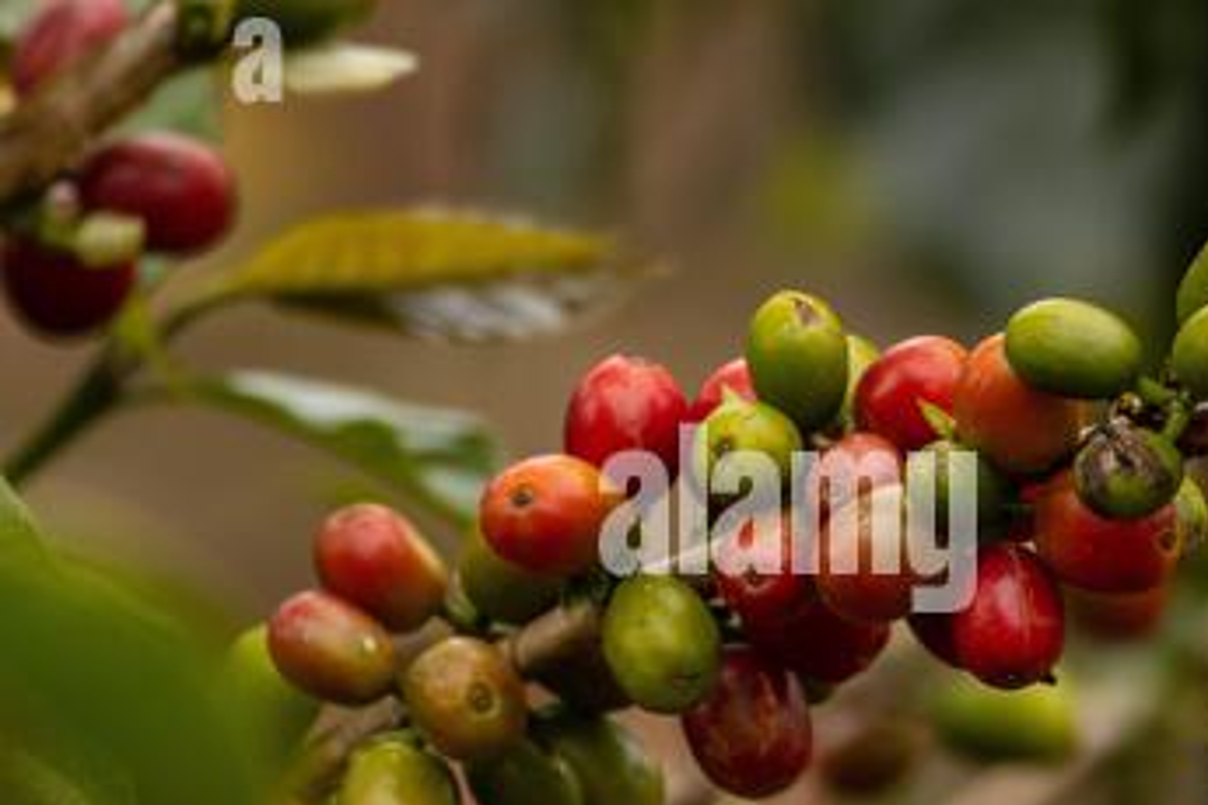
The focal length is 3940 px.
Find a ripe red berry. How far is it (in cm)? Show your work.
Location: (751, 726)
Opposite edges: (747, 649), (754, 796)
Apparent span = √((754 − 747)² + (796 − 649)²) = 147 px
Physical span ≈ 1.5 cm
Distance from the camera = focal length × physical span ÷ apparent span = 3940 × 1.5 ÷ 147 = 40.2 cm
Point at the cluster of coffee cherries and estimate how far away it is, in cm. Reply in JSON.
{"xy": [754, 586], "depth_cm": 37.8}
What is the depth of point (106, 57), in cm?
46.7
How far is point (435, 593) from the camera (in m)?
0.41
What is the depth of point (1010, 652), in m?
0.38
